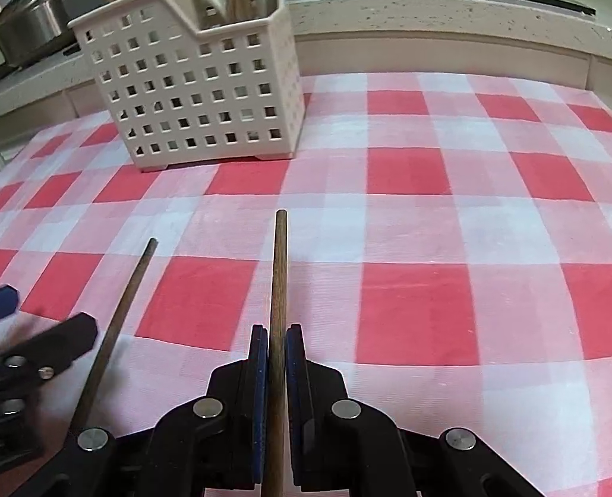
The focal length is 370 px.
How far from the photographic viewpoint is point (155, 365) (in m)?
0.160

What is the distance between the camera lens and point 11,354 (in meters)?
0.099

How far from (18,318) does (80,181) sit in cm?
16.4

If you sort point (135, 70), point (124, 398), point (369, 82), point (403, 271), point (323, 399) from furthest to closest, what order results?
point (369, 82) > point (135, 70) > point (403, 271) > point (124, 398) > point (323, 399)

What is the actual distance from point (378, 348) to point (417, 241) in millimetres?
68

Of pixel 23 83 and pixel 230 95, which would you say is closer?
pixel 230 95

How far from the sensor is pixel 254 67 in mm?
216

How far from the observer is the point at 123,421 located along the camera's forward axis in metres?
0.139

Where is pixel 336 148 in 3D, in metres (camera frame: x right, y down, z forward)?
(0.024, -0.076, 0.271)

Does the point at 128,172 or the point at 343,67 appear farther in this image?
the point at 343,67

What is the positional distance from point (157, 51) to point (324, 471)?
0.251 meters

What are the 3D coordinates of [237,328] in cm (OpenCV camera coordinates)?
(-3.2, 3.8, 17.1)

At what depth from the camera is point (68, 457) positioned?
5.2cm

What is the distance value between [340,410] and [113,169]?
0.321 m

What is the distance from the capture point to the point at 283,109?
9.31 inches

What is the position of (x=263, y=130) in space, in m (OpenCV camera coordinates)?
(-0.029, -0.084, 0.251)

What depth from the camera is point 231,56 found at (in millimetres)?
209

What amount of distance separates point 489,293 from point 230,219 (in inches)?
6.20

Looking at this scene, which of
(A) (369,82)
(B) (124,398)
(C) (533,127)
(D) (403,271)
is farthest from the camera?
(A) (369,82)

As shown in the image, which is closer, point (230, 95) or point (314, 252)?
point (314, 252)

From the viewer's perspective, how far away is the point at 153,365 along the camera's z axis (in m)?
0.160

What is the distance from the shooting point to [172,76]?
0.740ft

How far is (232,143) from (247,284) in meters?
0.124
